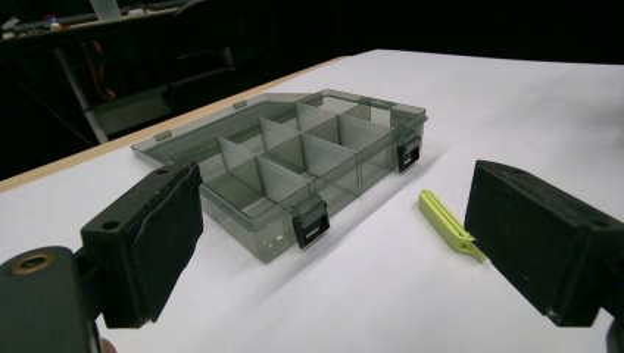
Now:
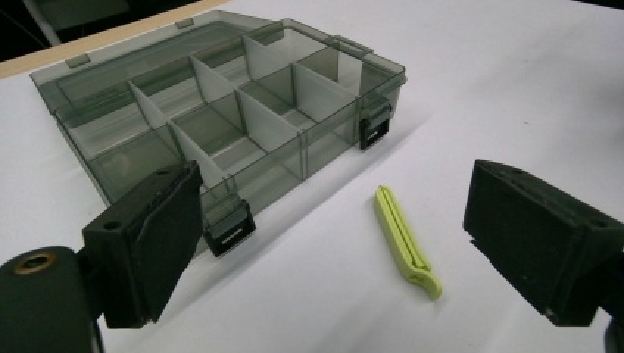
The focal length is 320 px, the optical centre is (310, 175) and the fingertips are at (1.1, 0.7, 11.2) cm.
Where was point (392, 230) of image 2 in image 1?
[438, 216]
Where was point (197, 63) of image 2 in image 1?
[266, 122]
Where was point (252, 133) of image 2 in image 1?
[312, 167]
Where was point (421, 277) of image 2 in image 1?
[469, 245]
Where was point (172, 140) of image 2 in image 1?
[256, 170]
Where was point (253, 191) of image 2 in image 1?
[326, 198]
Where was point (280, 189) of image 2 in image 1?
[341, 202]
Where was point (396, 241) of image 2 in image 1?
[444, 223]
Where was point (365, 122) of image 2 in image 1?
[402, 148]
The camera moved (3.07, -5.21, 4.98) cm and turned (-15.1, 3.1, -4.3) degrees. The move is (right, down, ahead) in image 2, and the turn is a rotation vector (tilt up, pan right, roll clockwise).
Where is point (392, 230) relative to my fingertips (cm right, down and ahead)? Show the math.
Same point in image 1: (438, 216)
Lens distortion: small
Corrected for the turn = (438, 216) rotated by (15.1, -3.1, 4.3) degrees = (418, 140)
Disparity in y = 140 − 230 = -90 px
Pixels from centre = 140 − 175 = -35 px
Depth = (focal length × move down − pixels from centre × move ahead) / disparity = (320 × (-5.21) − (-35) × 4.98) / (-90) = (-1667.2 − (-174.3)) / (-90) = -1492.9 / (-90) = 16.6 cm
Right of the camera = (x − centre x) × depth / focal length = (392 − 310) × 16.6 / 320 = 4.3 cm
Down from the camera = (y − centre y) × depth / focal length = (230 − 175) × 16.6 / 320 = 2.9 cm
Offset = (right, down, depth) − fingertips = (4.3, 2.9, 16.6) − (1.1, 0.7, 11.2) = (3.2, 2.2, 5.4) cm
If I closed now, would that point be between the fingertips? no
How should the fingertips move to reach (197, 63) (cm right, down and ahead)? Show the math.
Same point in image 1: (266, 122)
Lens distortion: small
Corrected for the turn = (266, 122) rotated by (15.1, -3.1, 4.3) degrees = (251, 24)
Disparity in x = 251 − 197 = 54 px
Pixels from centre = 251 − 310 = -59 px
Depth = (focal length × move right − pixels from centre × move ahead) / disparity = (320 × 3.07 − (-59) × 4.98) / 54 = (982.4 − (-293.82)) / 54 = 1276.22 / 54 = 23.6 cm
Right of the camera = (x − centre x) × depth / focal length = (197 − 310) × 23.6 / 320 = -8.3 cm
Down from the camera = (y − centre y) × depth / focal length = (63 − 175) × 23.6 / 320 = -8.3 cm
Offset = (right, down, depth) − fingertips = (-8.3, -8.3, 23.6) − (1.1, 0.7, 11.2) = (-9.4, -9.0, 12.4) cm
If I closed now, would that point be between the fingertips? no
